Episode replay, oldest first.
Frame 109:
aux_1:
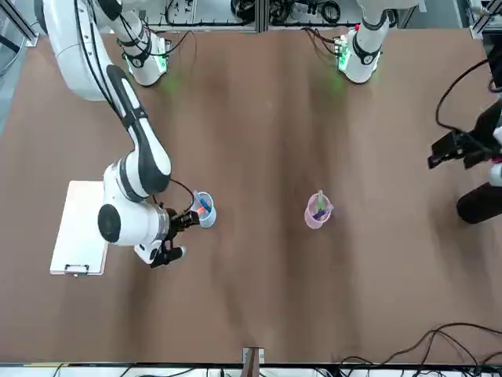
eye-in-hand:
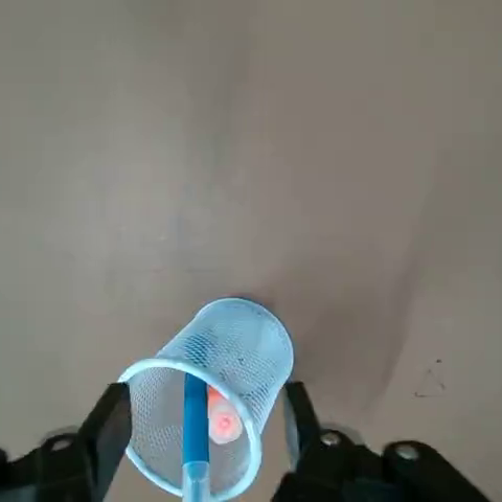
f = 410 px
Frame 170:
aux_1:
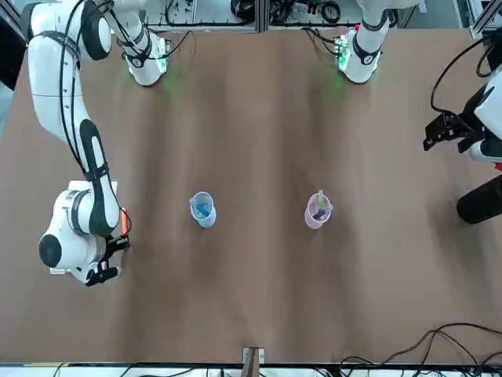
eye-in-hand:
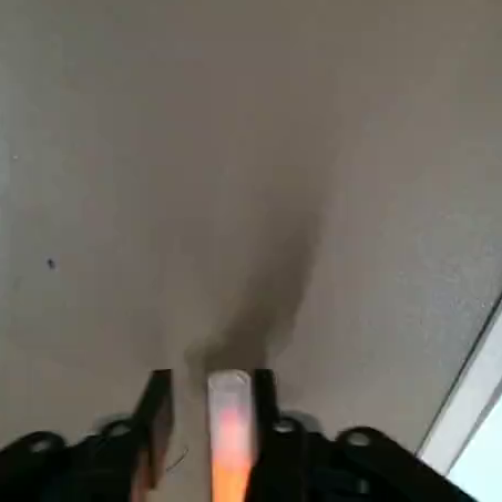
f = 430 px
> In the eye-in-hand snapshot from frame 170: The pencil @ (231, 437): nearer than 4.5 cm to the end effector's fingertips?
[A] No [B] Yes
[B]
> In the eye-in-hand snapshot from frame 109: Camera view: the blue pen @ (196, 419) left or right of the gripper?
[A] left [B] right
[A]
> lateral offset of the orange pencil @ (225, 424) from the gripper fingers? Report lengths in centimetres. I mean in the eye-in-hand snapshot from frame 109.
Right by 0.5 cm.
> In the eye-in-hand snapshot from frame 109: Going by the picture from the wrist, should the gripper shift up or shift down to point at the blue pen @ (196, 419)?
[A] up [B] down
[B]
